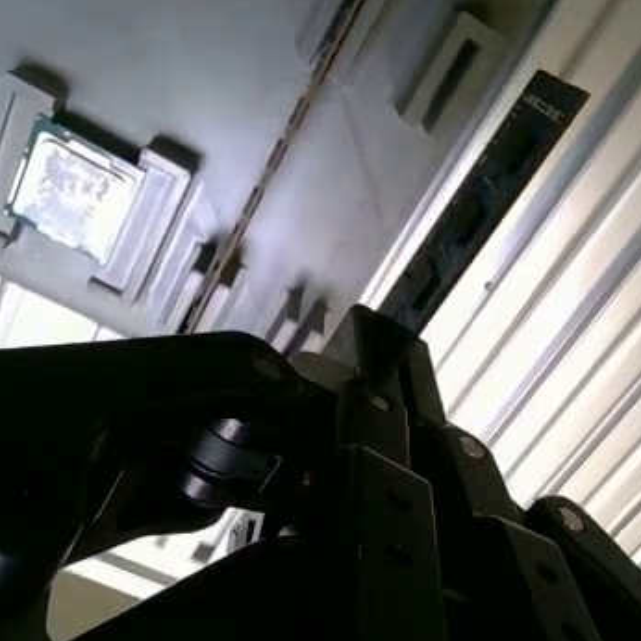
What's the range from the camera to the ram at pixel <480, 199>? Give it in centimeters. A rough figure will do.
The ram at pixel <480, 199> sits about 14 cm away.
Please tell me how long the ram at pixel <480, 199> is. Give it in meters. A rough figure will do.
Estimated 0.06 m.
